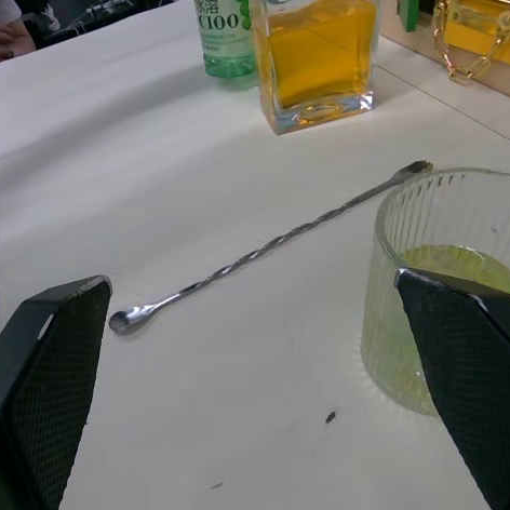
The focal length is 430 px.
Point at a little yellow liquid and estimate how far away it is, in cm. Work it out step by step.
Location: (320, 40)
Edge pixels: (271, 54), (370, 54)
Span in the image = 370 - 271 = 99 px
Physical span ≈ 8.0 cm
Depth = focal length × physical span / span in the image = 430 × 8.0 / 99 = 34.7 cm
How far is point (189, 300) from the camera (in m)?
0.266
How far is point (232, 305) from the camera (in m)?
0.258
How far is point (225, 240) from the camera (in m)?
0.295
